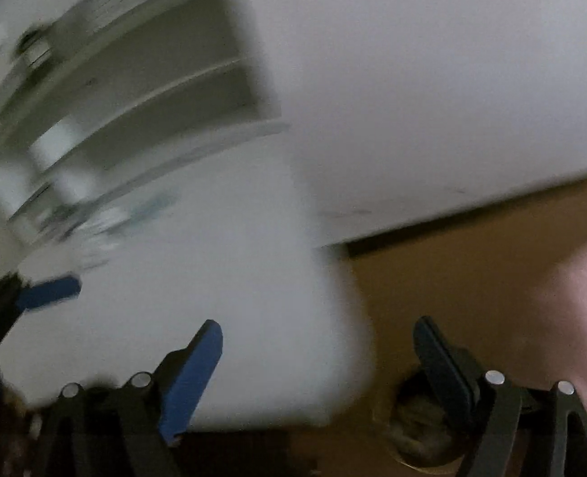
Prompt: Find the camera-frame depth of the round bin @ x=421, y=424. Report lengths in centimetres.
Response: Maybe 49.8 cm.

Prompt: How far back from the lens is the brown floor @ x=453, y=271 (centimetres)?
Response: The brown floor @ x=453, y=271 sits about 85.4 cm away.

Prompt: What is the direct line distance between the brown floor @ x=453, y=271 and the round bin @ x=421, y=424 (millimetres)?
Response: Close to 553 mm.

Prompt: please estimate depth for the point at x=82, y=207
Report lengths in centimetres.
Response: Approximately 47.4 cm.

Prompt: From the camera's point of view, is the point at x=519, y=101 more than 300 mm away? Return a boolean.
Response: true

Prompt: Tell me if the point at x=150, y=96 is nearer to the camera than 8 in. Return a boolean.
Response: false

